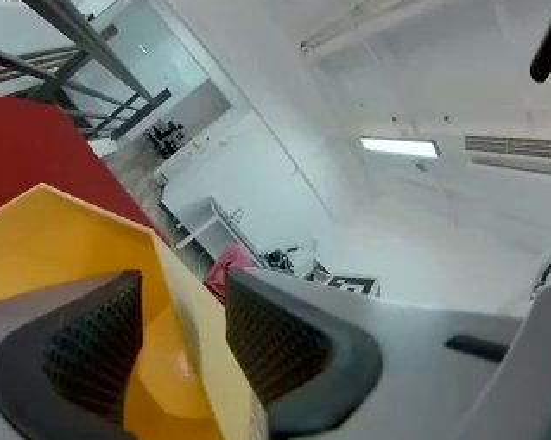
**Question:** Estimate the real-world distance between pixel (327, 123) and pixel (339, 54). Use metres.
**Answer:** 1.317m.

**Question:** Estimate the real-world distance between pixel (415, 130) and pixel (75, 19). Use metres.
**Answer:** 4.350m.

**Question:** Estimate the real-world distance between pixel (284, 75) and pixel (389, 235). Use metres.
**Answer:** 3.161m.

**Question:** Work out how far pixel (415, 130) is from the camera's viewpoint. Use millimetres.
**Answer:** 3795mm.

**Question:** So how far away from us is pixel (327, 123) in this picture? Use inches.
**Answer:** 184.9in.

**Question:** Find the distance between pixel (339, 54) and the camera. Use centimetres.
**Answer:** 360.1cm.

